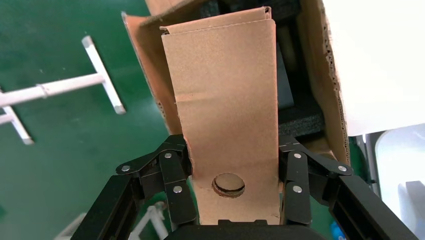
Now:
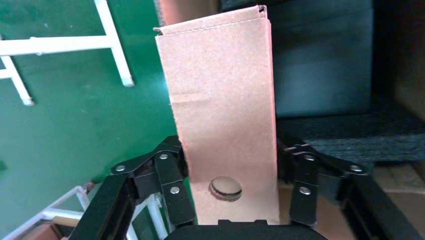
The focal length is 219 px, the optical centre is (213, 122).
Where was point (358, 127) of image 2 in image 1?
[282, 118]
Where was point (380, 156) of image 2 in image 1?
[295, 134]
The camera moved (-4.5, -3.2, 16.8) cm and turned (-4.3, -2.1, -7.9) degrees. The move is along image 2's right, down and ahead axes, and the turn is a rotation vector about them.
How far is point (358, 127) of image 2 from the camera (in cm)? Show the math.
In image 1: (282, 118)
Lens distortion: small
Without the rotation = (282, 118) rotated by (4.3, 2.1, 7.9) degrees = (292, 112)
Shift in x = 292 - 358 = -66 px
Pixels from centre = 292 - 213 = 79 px
Depth = (focal length × move right - pixels from centre × move ahead) / shift = (219 × (-4.5) - 79 × 16.8) / (-66) = (-985.5 - 1327.2) / (-66) = -2312.7 / (-66) = 35.0 cm
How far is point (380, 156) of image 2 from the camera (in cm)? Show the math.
In image 1: (295, 134)
Lens distortion: small
Without the rotation = (295, 134) rotated by (4.3, 2.1, 7.9) degrees = (303, 129)
Shift in x = 303 - 380 = -77 px
Pixels from centre = 303 - 213 = 90 px
Depth = (focal length × move right - pixels from centre × move ahead) / shift = (219 × (-4.5) - 90 × 16.8) / (-77) = (-985.5 - 1512) / (-77) = -2497.5 / (-77) = 32.4 cm
